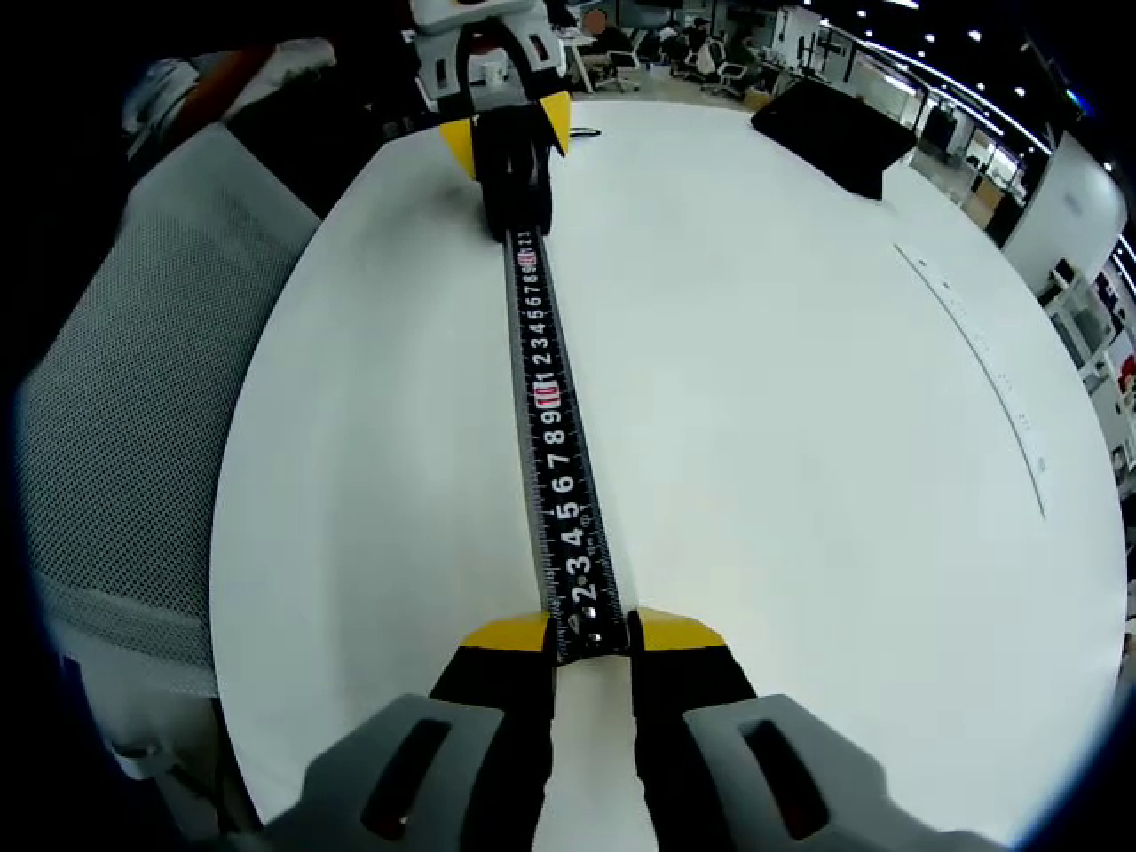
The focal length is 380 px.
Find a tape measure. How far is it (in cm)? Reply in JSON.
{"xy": [570, 542], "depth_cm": 12.6}
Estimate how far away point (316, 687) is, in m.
0.106
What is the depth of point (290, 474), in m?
0.152
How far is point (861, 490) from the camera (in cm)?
14.2
